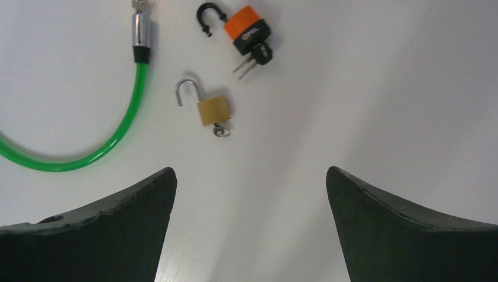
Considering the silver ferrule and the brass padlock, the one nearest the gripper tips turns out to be the brass padlock.
